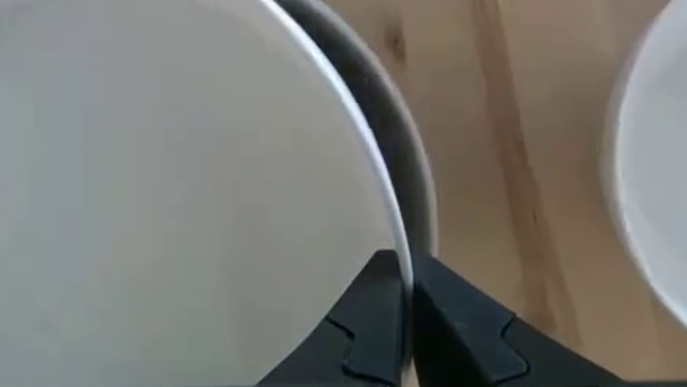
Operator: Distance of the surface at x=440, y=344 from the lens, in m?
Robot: 0.081 meters
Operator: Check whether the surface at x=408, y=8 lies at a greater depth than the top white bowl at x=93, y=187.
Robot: Yes
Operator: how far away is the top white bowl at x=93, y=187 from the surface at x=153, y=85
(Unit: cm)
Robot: 3.3 centimeters
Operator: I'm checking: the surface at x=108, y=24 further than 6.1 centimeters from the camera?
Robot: Yes
